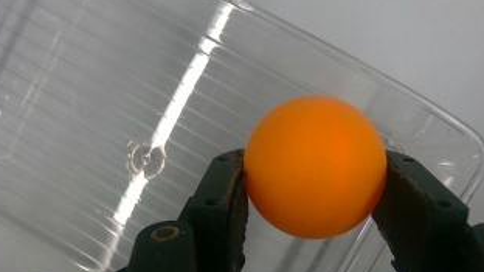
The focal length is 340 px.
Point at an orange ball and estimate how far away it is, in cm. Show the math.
Location: (315, 160)
Opposite edges: (245, 167), (385, 167)
Apparent size = 385 − 245 = 140 px
Real size ≈ 3.4 cm
Distance from the camera = focal length × real size ÷ apparent size = 340 × 3.4 ÷ 140 = 8.3 cm
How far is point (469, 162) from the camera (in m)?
0.190
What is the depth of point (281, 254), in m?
0.197
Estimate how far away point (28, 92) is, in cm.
19.9
